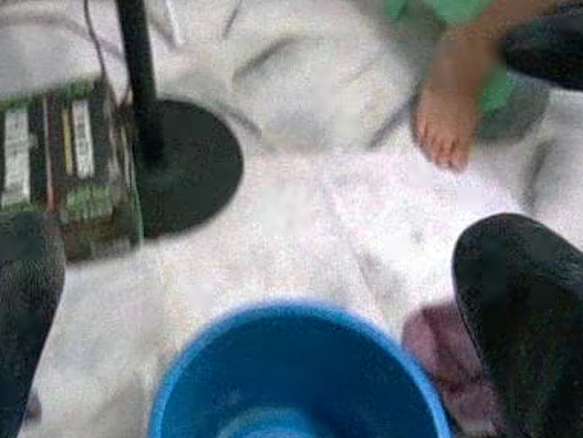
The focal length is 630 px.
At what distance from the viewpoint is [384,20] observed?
48.46 inches

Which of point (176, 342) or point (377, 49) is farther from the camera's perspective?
point (377, 49)

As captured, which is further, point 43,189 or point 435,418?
point 43,189

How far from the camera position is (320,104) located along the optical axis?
1.090 metres

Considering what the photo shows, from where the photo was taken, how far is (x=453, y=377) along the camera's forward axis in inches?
30.96

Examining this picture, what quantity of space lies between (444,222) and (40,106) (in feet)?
2.048

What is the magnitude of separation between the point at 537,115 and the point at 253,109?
1.620ft

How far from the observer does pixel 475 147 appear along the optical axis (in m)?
1.073

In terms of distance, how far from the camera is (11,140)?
82.2 centimetres

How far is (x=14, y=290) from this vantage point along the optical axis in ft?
0.239

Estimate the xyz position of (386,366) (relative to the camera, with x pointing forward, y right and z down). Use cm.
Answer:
(62.0, 9.1, 14.4)

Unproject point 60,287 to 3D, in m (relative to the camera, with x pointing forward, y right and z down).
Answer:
(0.098, -0.038, 0.011)

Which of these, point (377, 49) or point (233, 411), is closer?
point (233, 411)

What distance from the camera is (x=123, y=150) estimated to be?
85.5 centimetres

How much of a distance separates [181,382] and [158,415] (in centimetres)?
4.8

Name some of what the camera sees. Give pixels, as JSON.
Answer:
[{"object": "bucket", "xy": [228, 395]}]

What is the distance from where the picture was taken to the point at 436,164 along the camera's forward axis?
104.7 centimetres

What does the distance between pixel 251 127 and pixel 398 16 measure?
0.409m
